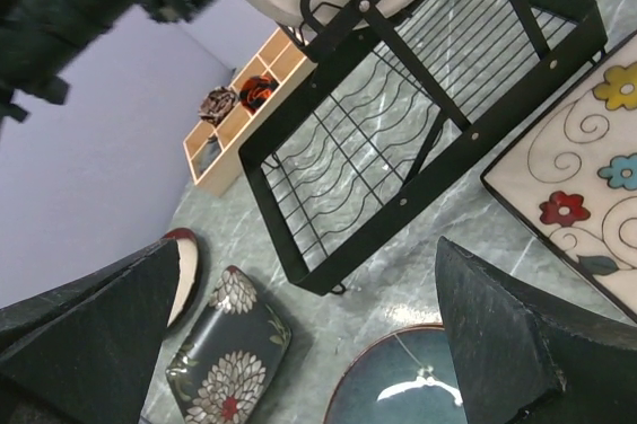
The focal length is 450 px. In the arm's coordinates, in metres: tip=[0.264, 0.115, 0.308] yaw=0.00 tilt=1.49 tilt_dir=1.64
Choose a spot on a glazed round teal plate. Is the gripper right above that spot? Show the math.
Glazed round teal plate: pixel (395, 413)
Where the gripper would land: (567, 382)
Error right in the image ≈ -0.149 m
Error up in the image ≈ -0.009 m
Image right, in the arm's axes = (cos(yaw), sin(yaw)) = (cos(0.00), sin(0.00)) = (1.000, 0.000)
Image up, in the arm's axes = (-sin(yaw), cos(yaw)) = (0.000, 1.000)
Move = error right × image right + error up × image up = -0.149 × (1.000, 0.000) + (-0.009) × (0.000, 1.000) = (-0.149, -0.009) m
New position = tip + move = (0.264, 0.115) + (-0.149, -0.009) = (0.115, 0.106) m
Distance to move = √((-0.149)² + (-0.009)²) = 0.149 m
Lined up (within 0.02 m)? 0.149 ≥ 0.02, so no
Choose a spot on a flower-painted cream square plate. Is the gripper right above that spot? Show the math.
Flower-painted cream square plate: pixel (586, 176)
Where the gripper would land: (567, 382)
Error right in the image ≈ 0.061 m
Error up in the image ≈ 0.165 m
Image right, in the arm's axes = (cos(yaw), sin(yaw)) = (cos(0.00), sin(0.00)) = (1.000, 0.000)
Image up, in the arm's axes = (-sin(yaw), cos(yaw)) = (0.000, 1.000)
Move = error right × image right + error up × image up = 0.061 × (1.000, 0.000) + 0.165 × (0.000, 1.000) = (0.061, 0.165) m
New position = tip + move = (0.264, 0.115) + (0.061, 0.165) = (0.325, 0.280) m
Distance to move = √(0.061² + 0.165²) = 0.176 m
Lined up (within 0.02 m)? 0.176 ≥ 0.02, so no
